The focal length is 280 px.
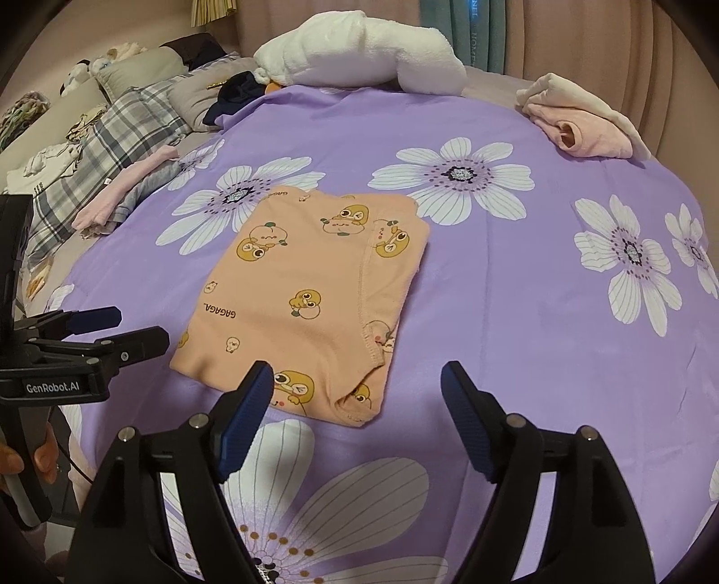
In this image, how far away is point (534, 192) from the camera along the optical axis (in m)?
0.324

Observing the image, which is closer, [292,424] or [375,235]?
[292,424]

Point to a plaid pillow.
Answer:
(112,134)

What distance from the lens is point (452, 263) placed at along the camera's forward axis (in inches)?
9.99

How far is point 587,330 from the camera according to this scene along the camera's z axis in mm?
189

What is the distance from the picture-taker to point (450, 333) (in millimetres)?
206

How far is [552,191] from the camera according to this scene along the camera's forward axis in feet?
1.048

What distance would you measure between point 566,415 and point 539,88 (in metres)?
0.594

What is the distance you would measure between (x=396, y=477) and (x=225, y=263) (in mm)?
224

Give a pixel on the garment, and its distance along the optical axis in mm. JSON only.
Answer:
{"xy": [305, 287], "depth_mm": 209}

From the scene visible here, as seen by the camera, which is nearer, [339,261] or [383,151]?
[339,261]

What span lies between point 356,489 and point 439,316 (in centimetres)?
14.5

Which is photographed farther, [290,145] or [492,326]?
[290,145]

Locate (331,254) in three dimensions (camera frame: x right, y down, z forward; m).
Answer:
(-0.024, -0.033, 0.227)

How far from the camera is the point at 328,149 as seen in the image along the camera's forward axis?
438mm

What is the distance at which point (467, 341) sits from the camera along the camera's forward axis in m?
0.200

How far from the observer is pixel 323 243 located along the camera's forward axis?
23.8 centimetres

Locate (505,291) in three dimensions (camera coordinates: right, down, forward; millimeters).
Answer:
(131, -3, 227)

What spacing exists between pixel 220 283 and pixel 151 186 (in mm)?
447
